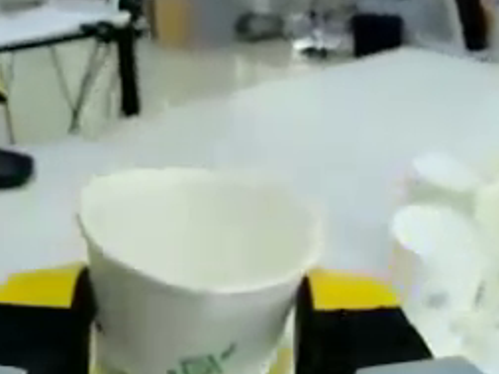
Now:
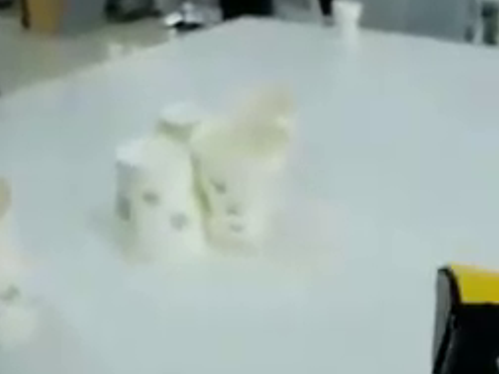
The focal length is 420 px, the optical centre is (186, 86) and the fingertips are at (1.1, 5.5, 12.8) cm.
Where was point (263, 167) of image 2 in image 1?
out of view
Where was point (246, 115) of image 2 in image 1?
out of view
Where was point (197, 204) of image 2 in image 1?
[473, 299]
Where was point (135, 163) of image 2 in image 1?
[418, 248]
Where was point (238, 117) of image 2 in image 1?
out of view
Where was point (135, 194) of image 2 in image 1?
[420, 294]
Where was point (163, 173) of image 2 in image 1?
[456, 267]
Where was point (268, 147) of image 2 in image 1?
out of view
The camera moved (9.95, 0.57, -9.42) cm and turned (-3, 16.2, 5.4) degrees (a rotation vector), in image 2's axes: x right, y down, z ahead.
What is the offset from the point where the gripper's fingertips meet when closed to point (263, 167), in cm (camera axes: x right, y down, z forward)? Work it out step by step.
Match in image 1: out of view, so can't triangulate
Depth by eye ≈ 29.0 cm
Right of the camera ≈ 5.5 cm
Down from the camera ≈ 5.8 cm
From the fingertips = (right, down, depth) - fingertips = (5.5, 5.8, 29.0) - (1.1, 5.5, 12.8) = (4.4, 0.3, 16.2) cm
Between the fingers? no
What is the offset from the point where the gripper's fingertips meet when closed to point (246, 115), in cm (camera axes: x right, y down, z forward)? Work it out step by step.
Match in image 1: out of view, so can't triangulate
Depth by eye ≈ 36.8 cm
Right of the camera = (x - centre x) · depth / focal length = (246 - 186) · 36.8 / 420 = 5.3 cm
Down from the camera = (y - centre y) · depth / focal length = (115 - 86) · 36.8 / 420 = 2.5 cm
From the fingertips = (right, down, depth) - fingertips = (5.3, 2.5, 36.8) - (1.1, 5.5, 12.8) = (4.2, -3.0, 24.0) cm
Between the fingers? no
